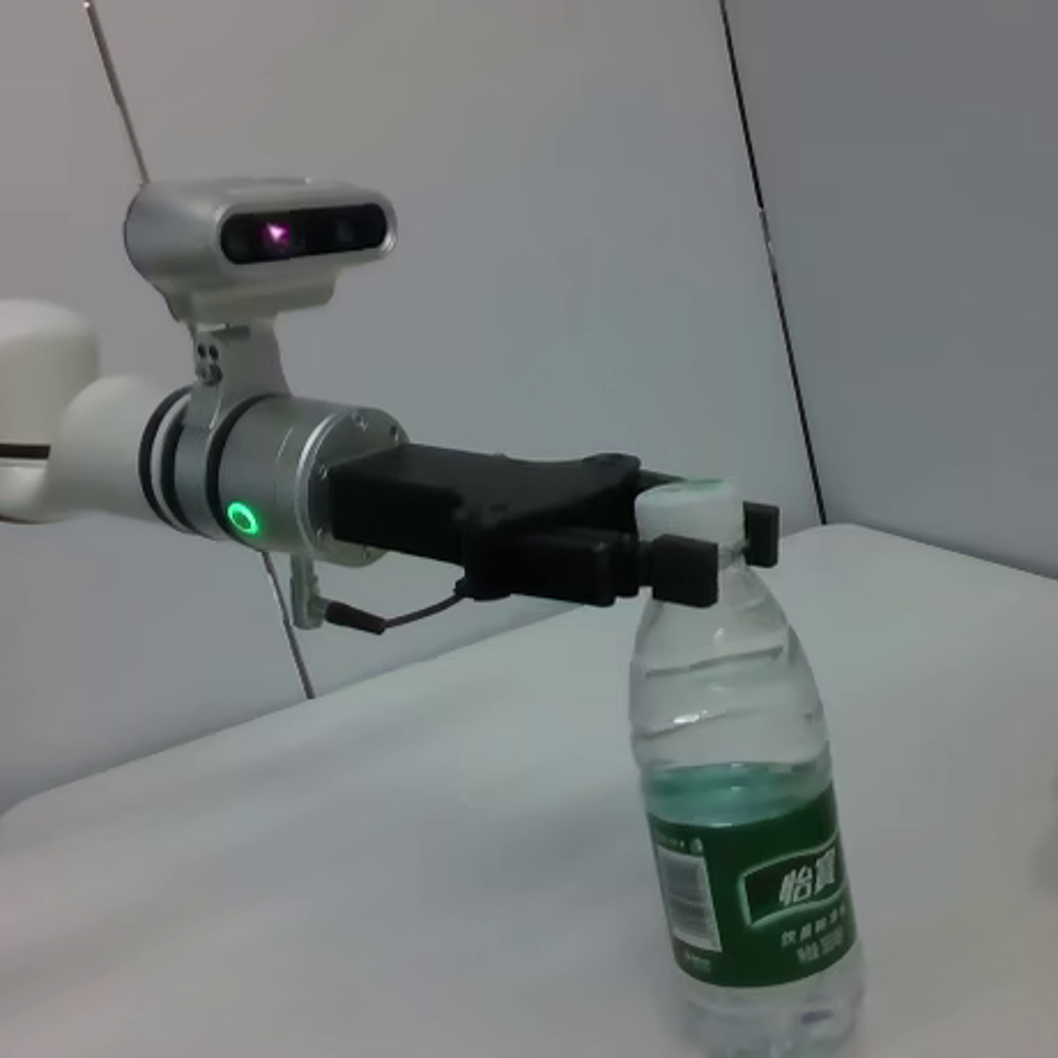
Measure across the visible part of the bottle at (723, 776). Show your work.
Actual size ≈ 5.6 cm
Opposite edges: (644, 792), (829, 757)
Size in pixels = √((829 - 644)² + (792 - 757)²) = 188 px
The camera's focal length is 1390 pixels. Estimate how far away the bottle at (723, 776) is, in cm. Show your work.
Distance from the camera = focal length · actual size / size in pixels = 1390 · 5.6 / 188 = 41.4 cm
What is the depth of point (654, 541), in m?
0.403
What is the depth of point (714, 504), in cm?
40.3
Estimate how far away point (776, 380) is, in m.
1.022
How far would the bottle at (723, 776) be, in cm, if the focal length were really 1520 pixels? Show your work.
Distance from the camera = focal length · actual size / size in pixels = 1520 · 5.6 / 188 = 45.3 cm
